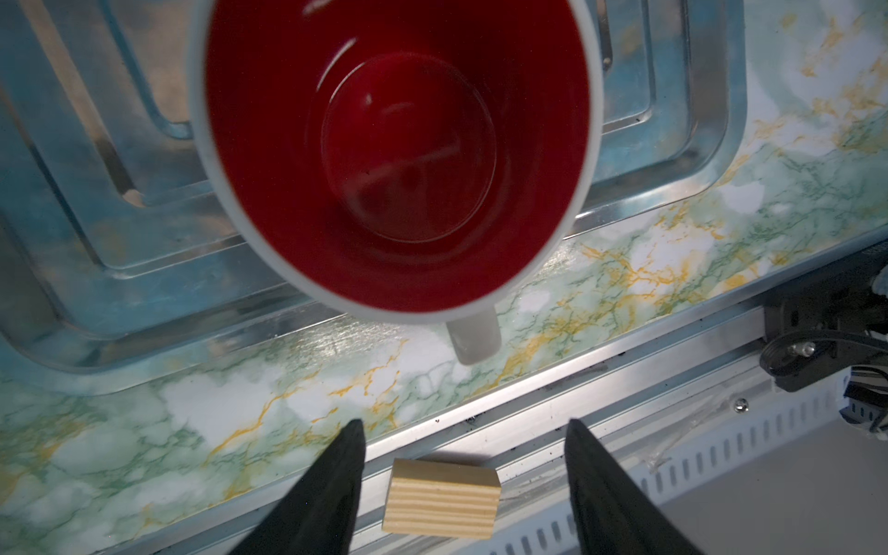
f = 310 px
> For a straight-on approach to the white red-lined mug at (396, 126), what lateral and vertical repositioning does the gripper need first? Use metres. Roughly is fine. Digits only. Count right and down as positive.
(-0.03, -0.08)
> How much reach is still needed along the approach axis to get level with the white red-lined mug at (396, 126)? Use metres. Roughly is fine. Digits only.
0.08
